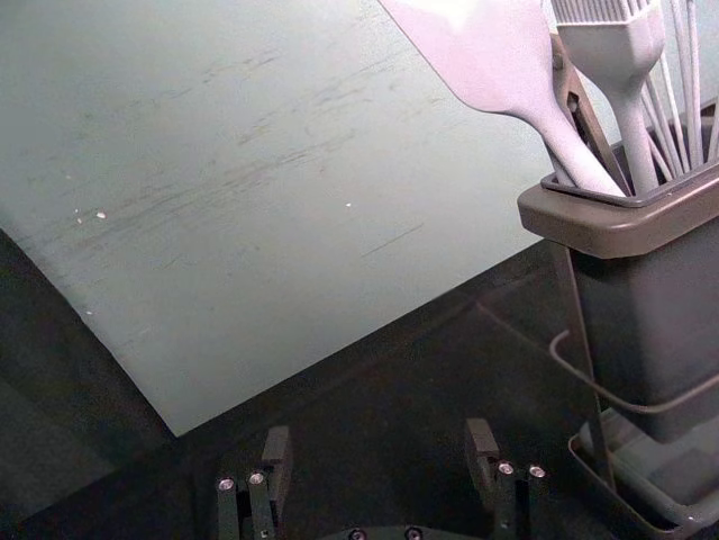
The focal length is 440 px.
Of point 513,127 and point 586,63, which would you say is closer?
point 586,63

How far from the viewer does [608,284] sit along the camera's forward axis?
0.552 feet

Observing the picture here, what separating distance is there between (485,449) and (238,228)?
1.853 ft

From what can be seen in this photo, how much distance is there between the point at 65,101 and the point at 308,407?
1.598 ft

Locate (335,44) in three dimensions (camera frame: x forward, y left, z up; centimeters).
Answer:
(62.8, 3.7, 31.1)

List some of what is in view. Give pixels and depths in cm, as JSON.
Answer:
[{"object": "silicone spatula", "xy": [495, 55], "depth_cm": 15.1}]

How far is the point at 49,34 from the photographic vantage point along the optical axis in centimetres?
52.2

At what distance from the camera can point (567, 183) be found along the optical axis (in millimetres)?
180

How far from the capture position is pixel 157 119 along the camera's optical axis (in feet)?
1.92

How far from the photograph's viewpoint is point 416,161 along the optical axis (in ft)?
2.36

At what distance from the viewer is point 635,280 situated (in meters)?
0.15

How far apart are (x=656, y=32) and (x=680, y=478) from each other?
0.671 feet

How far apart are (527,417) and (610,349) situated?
13.4 centimetres

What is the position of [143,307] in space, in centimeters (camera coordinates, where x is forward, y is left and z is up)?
(65.2, 32.3, -6.6)

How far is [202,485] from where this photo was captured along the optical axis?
0.36 m

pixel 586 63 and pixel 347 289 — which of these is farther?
pixel 347 289

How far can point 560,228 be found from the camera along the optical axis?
16.8 cm

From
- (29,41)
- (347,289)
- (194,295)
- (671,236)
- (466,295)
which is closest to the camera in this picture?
(671,236)
